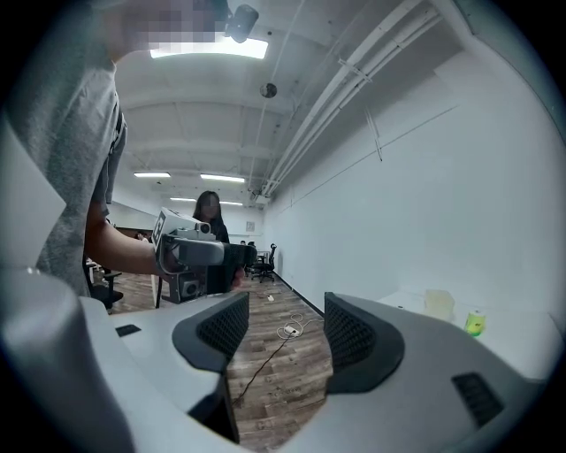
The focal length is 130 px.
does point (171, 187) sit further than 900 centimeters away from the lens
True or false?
false
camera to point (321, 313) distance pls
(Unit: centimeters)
approximately 185.0 centimeters
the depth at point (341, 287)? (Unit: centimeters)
approximately 155.3 centimeters
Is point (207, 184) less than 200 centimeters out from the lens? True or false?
false
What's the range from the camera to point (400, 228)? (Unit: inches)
approximately 37.0 inches
